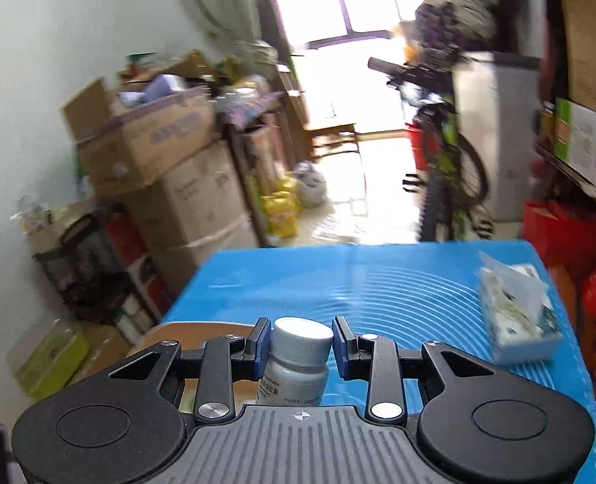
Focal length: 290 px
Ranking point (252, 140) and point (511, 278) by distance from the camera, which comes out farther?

point (252, 140)

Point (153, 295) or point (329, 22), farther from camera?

point (329, 22)

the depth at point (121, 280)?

approx. 980 millimeters

